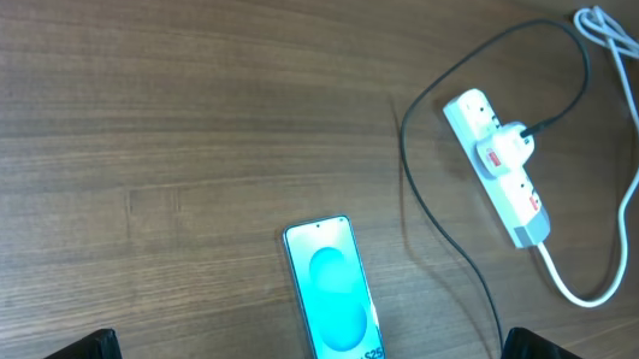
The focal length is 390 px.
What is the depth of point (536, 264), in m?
0.505
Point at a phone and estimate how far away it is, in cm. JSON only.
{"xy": [319, 241], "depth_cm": 36.0}
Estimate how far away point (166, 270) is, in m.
0.305
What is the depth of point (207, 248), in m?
0.322
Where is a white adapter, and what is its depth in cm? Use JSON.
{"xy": [498, 151], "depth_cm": 43.8}
